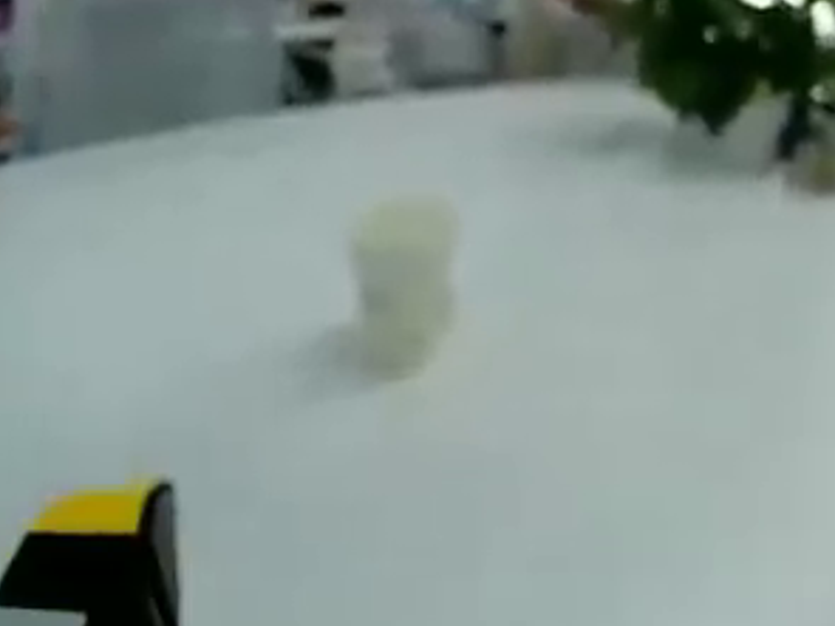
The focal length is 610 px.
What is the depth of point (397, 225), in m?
0.355
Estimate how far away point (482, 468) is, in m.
0.279
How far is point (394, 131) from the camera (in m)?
0.898
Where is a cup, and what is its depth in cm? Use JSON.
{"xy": [406, 239], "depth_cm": 33.9}
